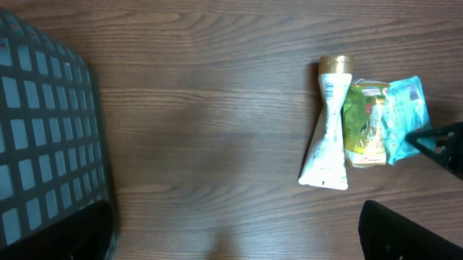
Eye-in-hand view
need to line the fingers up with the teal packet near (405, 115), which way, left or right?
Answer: right
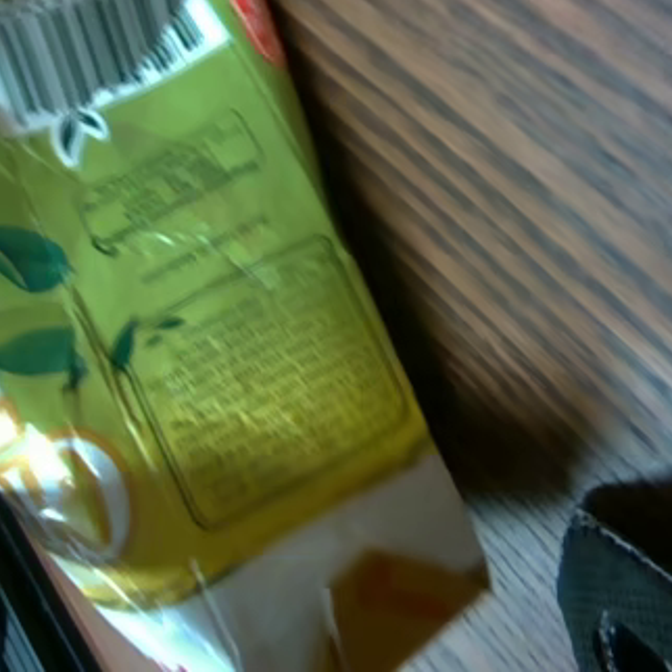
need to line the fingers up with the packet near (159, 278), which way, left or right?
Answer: left
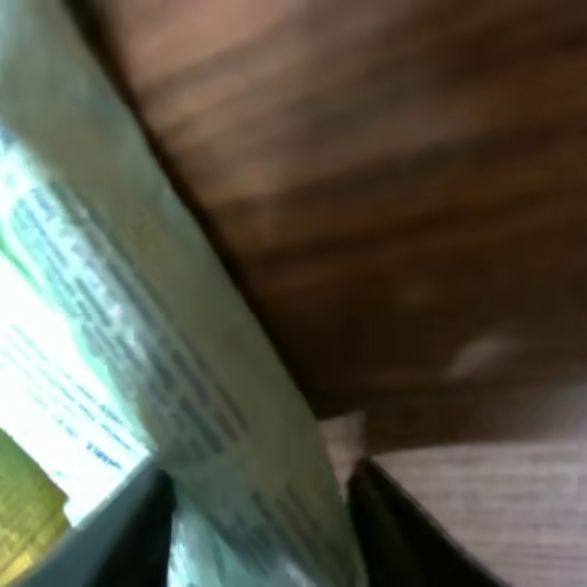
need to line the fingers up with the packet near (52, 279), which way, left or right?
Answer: left
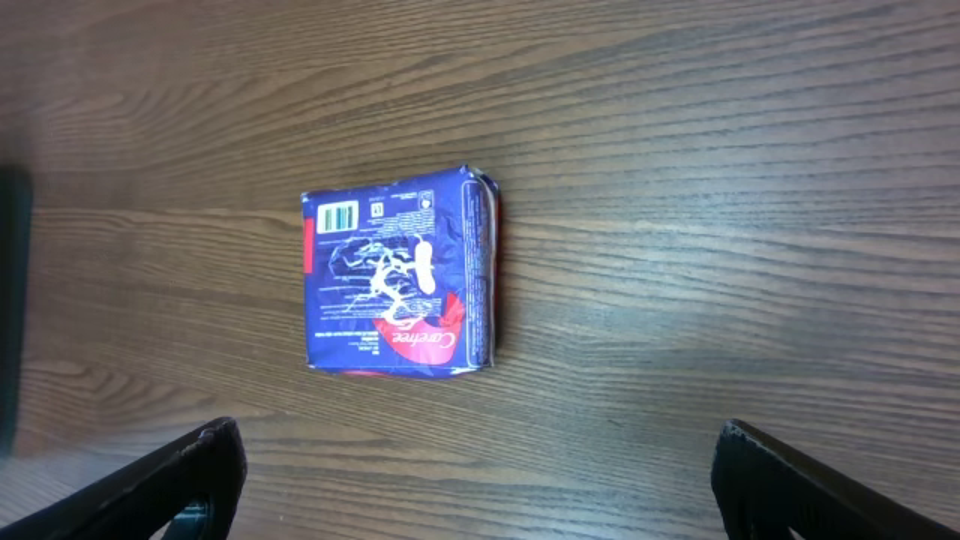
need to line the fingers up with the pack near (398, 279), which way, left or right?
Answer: left
